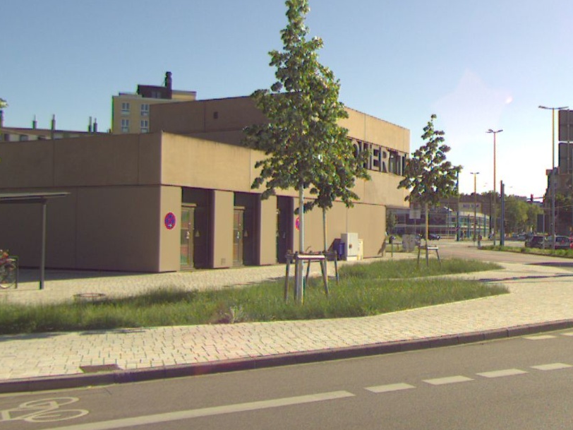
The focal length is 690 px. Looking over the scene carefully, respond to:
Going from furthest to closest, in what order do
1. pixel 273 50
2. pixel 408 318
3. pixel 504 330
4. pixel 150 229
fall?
pixel 150 229, pixel 273 50, pixel 408 318, pixel 504 330

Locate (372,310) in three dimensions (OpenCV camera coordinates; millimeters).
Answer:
(1536, 1626, 12310)

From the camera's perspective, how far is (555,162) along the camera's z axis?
996 inches

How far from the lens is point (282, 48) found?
45.1 feet

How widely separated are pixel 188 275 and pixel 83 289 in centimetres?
381

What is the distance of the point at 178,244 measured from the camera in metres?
25.3

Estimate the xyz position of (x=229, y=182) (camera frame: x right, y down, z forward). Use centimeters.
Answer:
(-212, -119, 2732)

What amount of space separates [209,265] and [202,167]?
3466 mm

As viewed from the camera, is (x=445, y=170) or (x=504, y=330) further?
(x=445, y=170)

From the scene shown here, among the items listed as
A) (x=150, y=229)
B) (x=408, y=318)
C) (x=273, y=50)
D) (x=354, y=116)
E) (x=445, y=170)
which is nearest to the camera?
(x=408, y=318)

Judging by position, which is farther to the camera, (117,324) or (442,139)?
(442,139)

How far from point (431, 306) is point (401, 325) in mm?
2709

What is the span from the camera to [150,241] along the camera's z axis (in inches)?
947

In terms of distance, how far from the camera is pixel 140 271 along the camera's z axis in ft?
74.6

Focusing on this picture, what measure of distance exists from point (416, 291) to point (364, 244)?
23.1 meters

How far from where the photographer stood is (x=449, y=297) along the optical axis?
47.3 ft

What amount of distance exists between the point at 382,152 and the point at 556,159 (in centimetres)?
1520

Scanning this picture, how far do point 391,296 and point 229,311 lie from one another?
3413 mm

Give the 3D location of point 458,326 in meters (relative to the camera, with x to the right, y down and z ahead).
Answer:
(2.42, 1.51, 9.57)

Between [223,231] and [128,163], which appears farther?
[223,231]

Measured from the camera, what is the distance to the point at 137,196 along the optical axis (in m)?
24.4

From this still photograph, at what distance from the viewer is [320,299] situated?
12.3 meters

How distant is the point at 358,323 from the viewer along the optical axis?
10.1 meters
